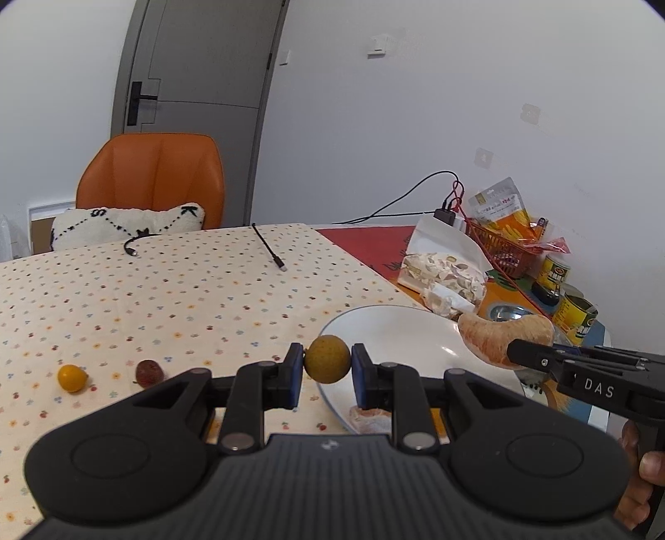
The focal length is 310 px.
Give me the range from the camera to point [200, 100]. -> The depth is 134.9 cm.
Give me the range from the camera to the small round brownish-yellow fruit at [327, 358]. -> The depth is 13.9 cm.
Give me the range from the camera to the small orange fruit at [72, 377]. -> The depth is 17.5 cm.
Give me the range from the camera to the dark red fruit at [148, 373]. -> The depth is 20.8 cm.
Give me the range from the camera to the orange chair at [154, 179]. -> The depth is 78.4 cm.
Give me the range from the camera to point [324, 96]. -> The depth is 121.9 cm.
